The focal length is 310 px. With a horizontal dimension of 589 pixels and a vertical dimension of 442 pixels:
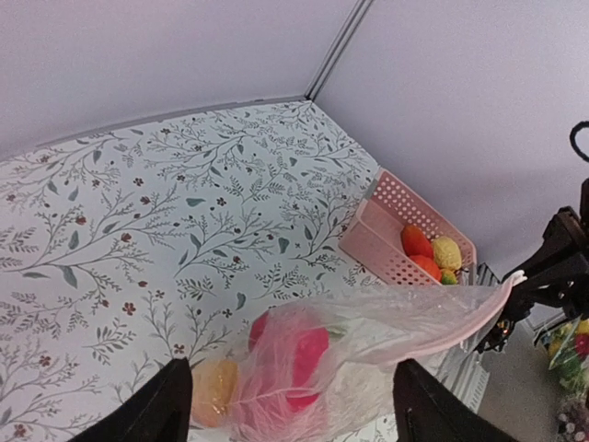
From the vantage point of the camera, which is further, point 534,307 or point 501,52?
point 534,307

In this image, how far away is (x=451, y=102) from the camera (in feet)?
2.291

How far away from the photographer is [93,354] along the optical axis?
0.287 m

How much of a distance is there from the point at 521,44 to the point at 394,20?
343mm

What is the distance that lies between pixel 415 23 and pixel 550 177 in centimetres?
52.3

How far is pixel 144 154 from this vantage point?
1.650 ft

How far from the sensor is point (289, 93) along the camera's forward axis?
886 mm

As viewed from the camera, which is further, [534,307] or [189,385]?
[534,307]

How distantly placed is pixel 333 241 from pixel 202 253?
0.243 meters

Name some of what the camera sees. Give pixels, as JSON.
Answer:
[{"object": "zip-top bag", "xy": [405, 322]}]

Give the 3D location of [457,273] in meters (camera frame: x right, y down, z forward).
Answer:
(0.363, 0.123, 0.615)

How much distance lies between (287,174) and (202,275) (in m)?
0.296

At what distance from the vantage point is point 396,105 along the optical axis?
802 millimetres

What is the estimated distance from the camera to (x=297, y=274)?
0.488 m

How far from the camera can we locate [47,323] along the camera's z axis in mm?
278

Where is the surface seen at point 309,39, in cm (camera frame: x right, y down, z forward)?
(4.7, -46.5, 73.5)

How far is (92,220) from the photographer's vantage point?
0.386 m

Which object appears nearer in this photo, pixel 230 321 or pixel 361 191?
pixel 230 321
